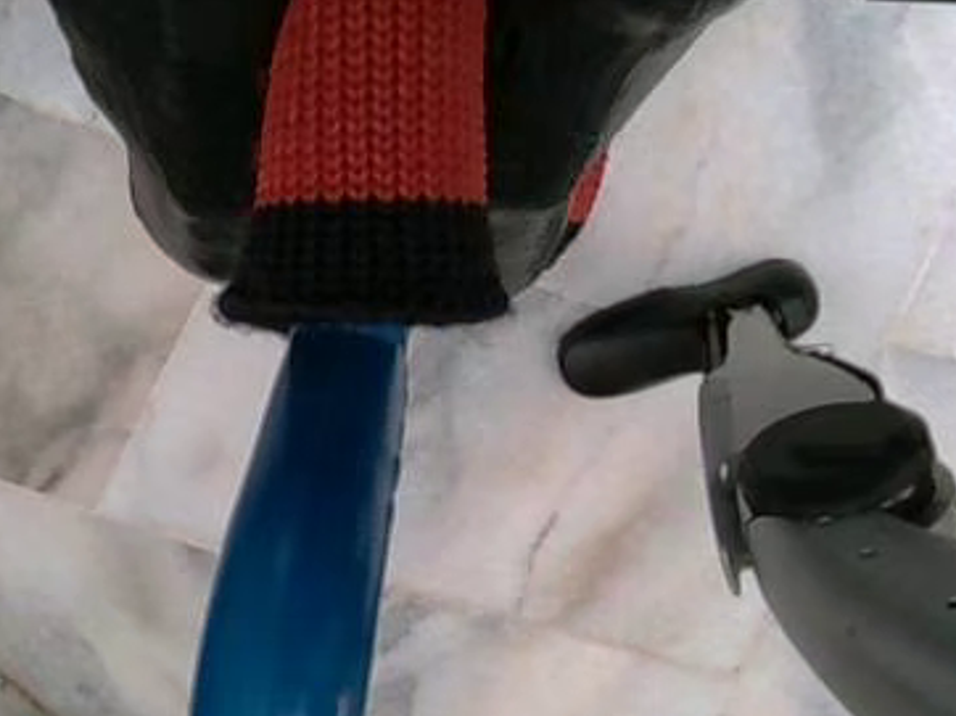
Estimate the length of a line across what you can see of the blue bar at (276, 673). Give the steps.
True size ~ 1.2 cm
Edge pixels: (199, 663), (369, 685)
Size in the image = sqrt((369 - 199)**2 + (685 - 663)**2) = 171 px
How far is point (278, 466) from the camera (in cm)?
7.5
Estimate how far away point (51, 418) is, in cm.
83.7
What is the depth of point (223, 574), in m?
0.074
